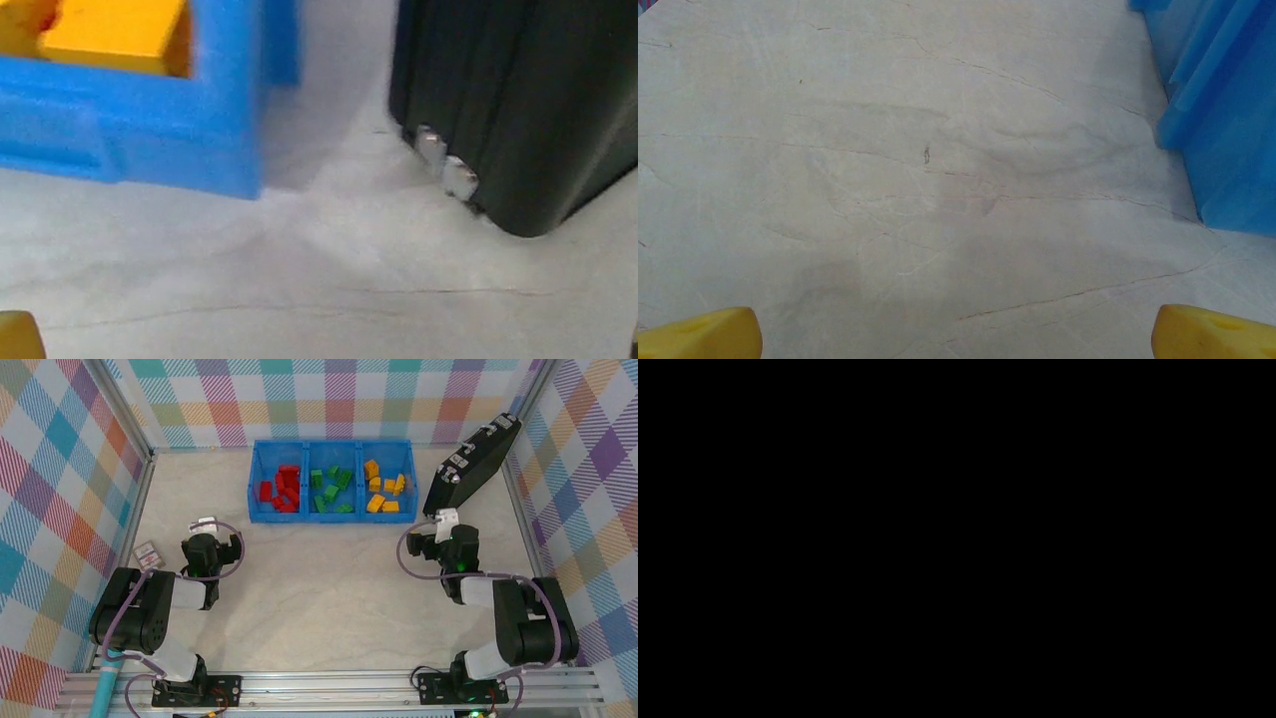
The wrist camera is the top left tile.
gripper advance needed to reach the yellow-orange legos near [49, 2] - 0.127 metres
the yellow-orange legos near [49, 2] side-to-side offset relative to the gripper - 0.096 metres to the left
